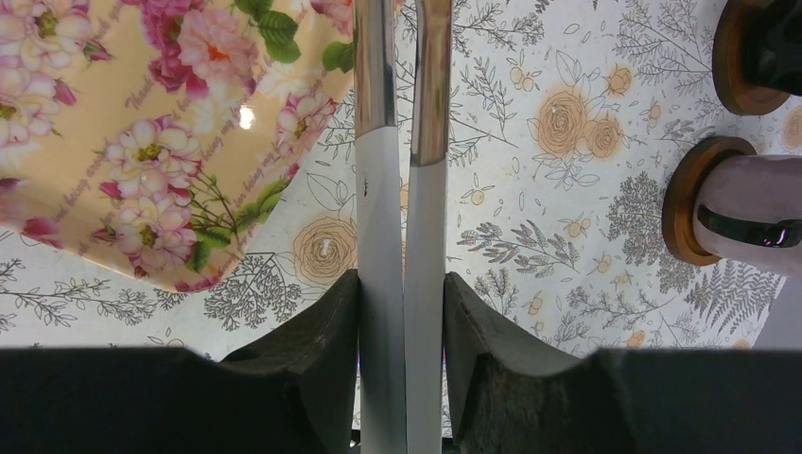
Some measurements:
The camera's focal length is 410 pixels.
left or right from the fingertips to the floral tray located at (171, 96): Left
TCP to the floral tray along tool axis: 7.6 centimeters
